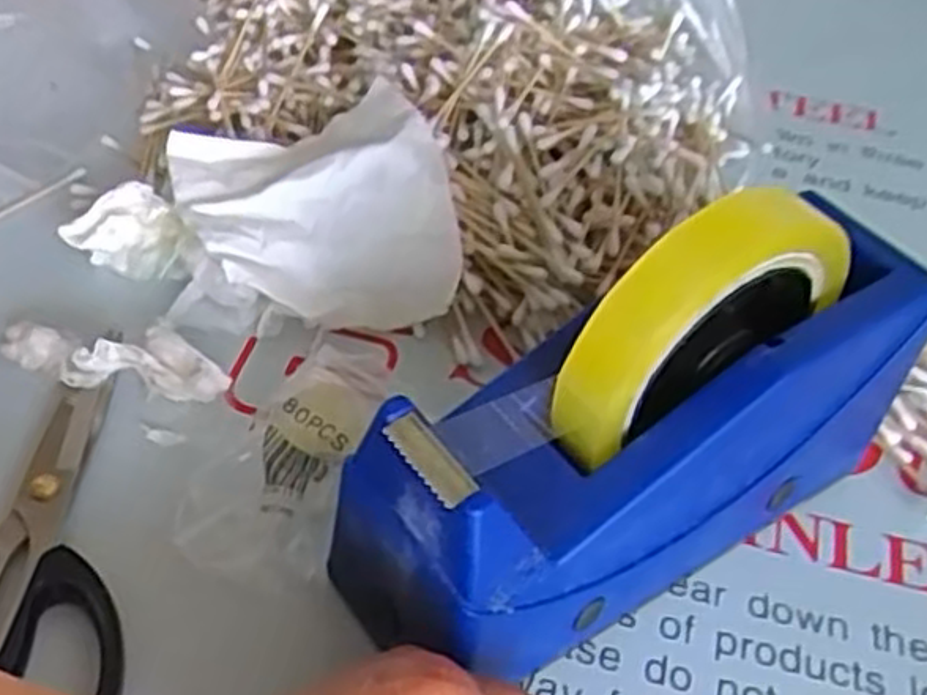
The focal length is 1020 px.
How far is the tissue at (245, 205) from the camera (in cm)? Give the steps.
Endpoints: (62, 240), (443, 147)
Real span ≈ 17.0 cm
Span in the image = √((443 − 62)² + (240 − 147)²) = 392 px
Distance from the camera = focal length × real span / span in the image = 1020 × 17.0 / 392 = 44.2 cm
